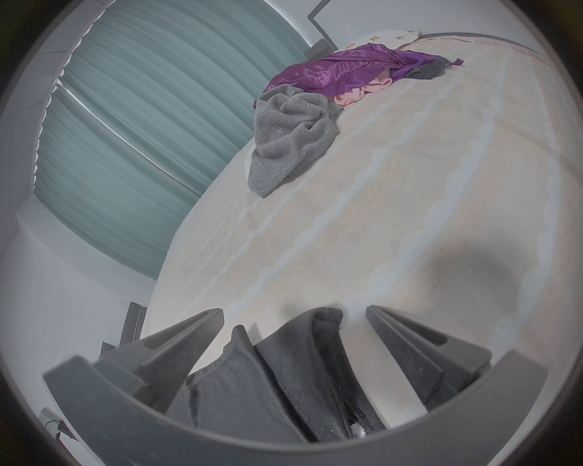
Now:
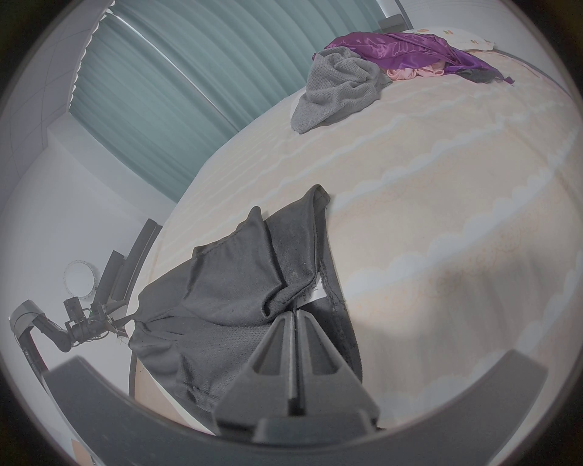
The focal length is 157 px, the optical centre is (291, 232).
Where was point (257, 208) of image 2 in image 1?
[240, 328]
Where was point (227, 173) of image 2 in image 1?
[195, 254]
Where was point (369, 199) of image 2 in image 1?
[394, 299]
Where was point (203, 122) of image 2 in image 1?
[163, 193]
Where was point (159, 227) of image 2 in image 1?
[144, 309]
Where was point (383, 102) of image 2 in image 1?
[347, 136]
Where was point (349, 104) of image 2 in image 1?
[311, 150]
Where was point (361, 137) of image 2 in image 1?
[343, 193]
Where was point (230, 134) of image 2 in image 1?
[192, 201]
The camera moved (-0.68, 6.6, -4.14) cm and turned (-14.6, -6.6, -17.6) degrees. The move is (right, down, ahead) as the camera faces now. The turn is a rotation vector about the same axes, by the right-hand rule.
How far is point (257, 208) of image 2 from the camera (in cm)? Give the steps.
Same point in image 1: (240, 328)
Lens distortion: too large to triangulate
Depth by eye ≈ 18.9 cm
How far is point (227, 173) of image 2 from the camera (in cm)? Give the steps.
Same point in image 1: (195, 254)
Lens distortion: too large to triangulate
Depth by eye ≈ 43.2 cm
